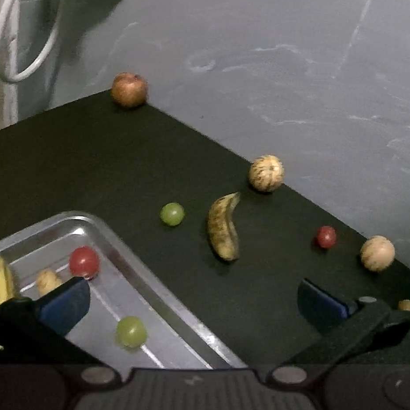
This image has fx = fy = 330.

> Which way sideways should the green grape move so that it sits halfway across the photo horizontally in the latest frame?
right
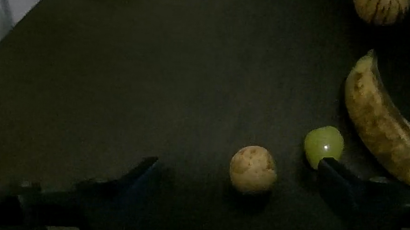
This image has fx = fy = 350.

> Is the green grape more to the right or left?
right
